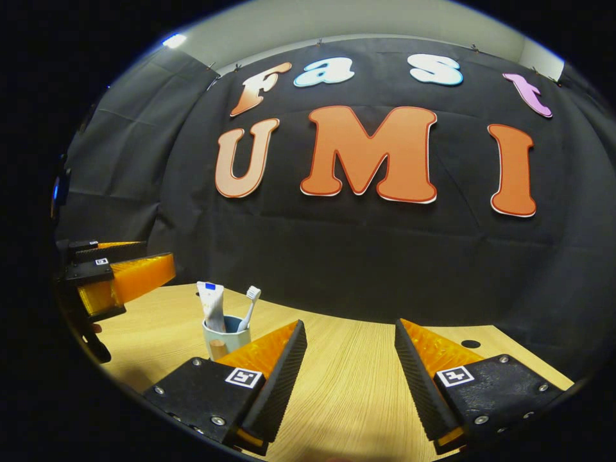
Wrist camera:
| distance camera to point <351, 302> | 20.6 inches. |
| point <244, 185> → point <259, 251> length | 9.4 inches. |
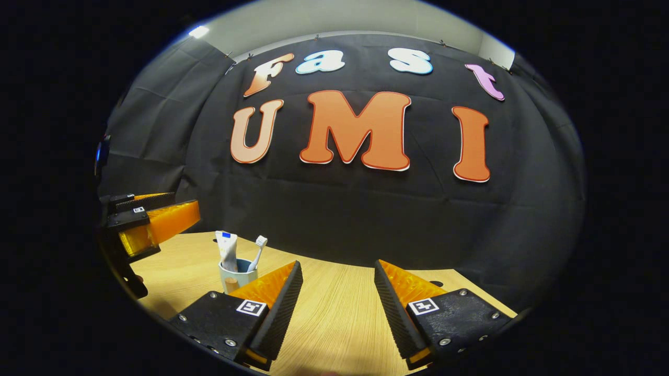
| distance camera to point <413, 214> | 22.7 inches. |
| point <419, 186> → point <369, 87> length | 19.4 inches. |
